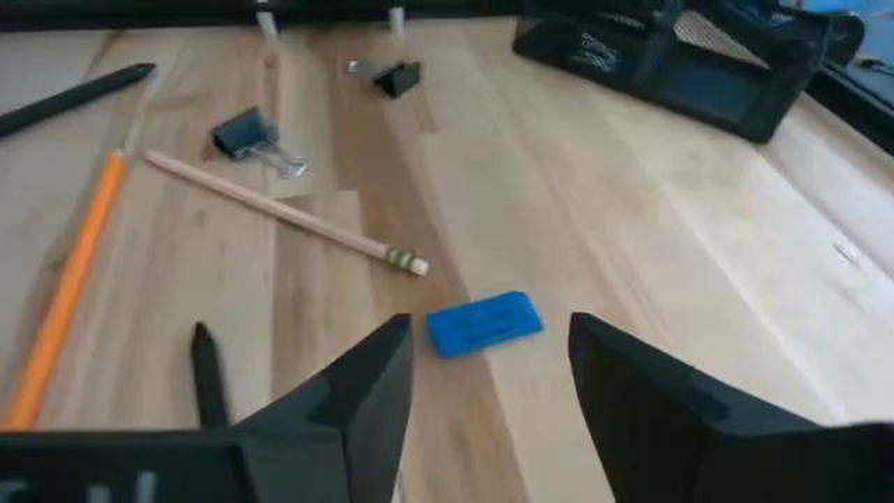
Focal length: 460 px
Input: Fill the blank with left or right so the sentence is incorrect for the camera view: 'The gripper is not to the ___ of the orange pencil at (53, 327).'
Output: right
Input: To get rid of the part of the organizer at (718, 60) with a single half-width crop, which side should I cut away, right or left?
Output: right
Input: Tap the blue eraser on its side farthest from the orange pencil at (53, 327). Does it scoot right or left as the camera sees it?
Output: left
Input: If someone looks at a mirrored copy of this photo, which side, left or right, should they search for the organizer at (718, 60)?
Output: left
